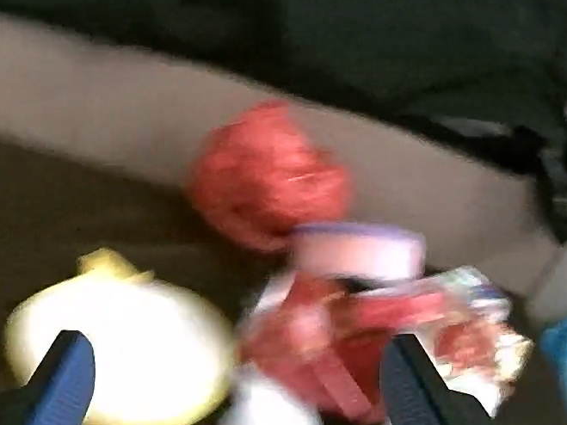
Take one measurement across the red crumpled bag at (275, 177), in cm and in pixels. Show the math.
Real size ≈ 9.0 cm
Endpoints: (216, 231), (313, 143)
Apparent size = √((313 - 216)² + (231 - 143)²) = 131 px
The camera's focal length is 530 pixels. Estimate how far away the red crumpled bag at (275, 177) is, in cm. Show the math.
Distance = focal length · real size / apparent size = 530 · 9.0 / 131 = 36.4 cm
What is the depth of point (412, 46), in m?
0.347
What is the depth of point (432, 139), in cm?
39.6
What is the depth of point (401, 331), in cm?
26.7
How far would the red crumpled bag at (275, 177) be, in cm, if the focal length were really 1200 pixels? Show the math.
Distance = focal length · real size / apparent size = 1200 · 9.0 / 131 = 82.4 cm
